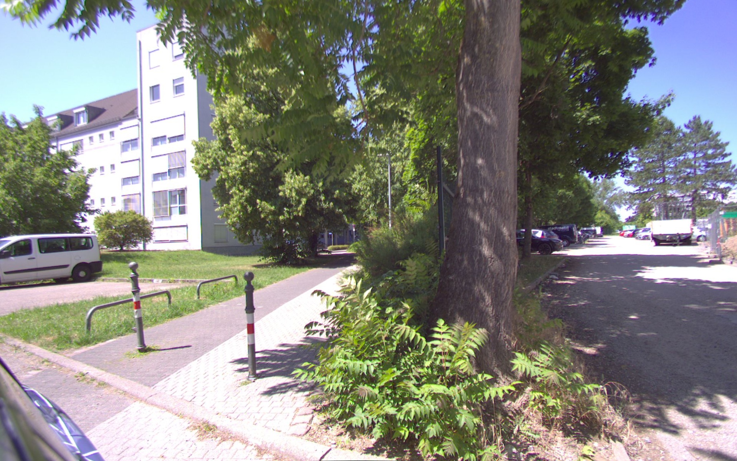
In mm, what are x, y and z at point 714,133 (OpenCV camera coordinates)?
(46805, -12313, 51032)

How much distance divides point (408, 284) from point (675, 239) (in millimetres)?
32732

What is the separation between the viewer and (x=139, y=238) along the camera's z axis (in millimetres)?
29488

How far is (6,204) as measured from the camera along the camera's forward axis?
18954 mm

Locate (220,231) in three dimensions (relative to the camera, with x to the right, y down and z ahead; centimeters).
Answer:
(-1233, 17, 3326)

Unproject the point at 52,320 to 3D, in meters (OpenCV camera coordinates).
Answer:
(-5.44, 1.54, 6.70)

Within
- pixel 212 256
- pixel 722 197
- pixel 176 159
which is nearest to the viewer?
pixel 212 256

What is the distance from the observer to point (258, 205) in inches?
658

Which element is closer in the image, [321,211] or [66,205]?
[321,211]

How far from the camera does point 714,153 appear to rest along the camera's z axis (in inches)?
1973

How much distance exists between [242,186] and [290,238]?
4.79 metres

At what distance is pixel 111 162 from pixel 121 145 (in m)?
1.91

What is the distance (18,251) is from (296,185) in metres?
11.0

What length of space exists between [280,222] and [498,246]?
49.8 ft

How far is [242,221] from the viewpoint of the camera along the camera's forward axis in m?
17.8

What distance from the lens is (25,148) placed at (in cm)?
2040

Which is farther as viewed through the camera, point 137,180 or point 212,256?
point 137,180

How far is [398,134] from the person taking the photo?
3956mm

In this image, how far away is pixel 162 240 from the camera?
33.3 m

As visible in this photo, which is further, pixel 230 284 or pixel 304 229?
pixel 304 229

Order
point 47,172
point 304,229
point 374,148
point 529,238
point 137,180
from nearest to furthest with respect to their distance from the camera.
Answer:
point 374,148, point 529,238, point 304,229, point 47,172, point 137,180

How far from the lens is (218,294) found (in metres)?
8.94

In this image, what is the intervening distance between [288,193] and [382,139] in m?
13.0
